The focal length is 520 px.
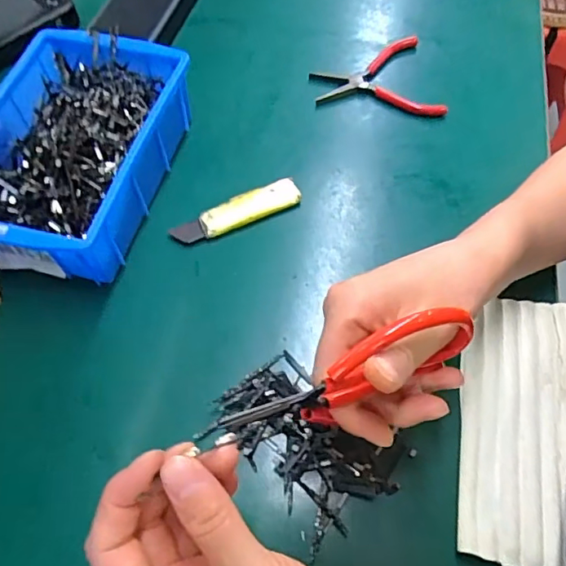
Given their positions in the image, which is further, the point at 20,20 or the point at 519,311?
the point at 20,20

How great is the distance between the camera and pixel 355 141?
46.2 cm

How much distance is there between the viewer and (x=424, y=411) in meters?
0.265

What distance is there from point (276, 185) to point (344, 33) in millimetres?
225

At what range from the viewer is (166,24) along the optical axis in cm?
54.1

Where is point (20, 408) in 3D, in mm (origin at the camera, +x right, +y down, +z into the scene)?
(-178, 85, 355)

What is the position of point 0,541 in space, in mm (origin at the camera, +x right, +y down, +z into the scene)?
(-173, 158, 320)

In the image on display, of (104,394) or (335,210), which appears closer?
(104,394)

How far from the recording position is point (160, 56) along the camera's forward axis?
0.433 meters

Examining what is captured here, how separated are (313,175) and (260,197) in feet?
0.176

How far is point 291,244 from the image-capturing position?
1.350 ft

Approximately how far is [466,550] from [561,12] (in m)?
1.054

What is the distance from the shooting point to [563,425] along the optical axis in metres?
0.328

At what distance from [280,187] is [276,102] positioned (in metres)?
0.113

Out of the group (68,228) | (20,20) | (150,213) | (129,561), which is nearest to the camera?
(129,561)

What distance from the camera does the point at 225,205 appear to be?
0.421m

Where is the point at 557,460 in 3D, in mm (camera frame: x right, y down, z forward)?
(166, 107, 317)

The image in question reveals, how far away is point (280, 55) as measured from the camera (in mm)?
527

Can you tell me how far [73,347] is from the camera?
37.3 cm

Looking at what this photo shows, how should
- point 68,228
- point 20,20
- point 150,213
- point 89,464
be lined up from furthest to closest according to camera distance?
point 20,20, point 150,213, point 68,228, point 89,464

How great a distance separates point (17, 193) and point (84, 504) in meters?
0.230

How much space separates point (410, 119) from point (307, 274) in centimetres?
18.7

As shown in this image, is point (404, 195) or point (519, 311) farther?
point (404, 195)
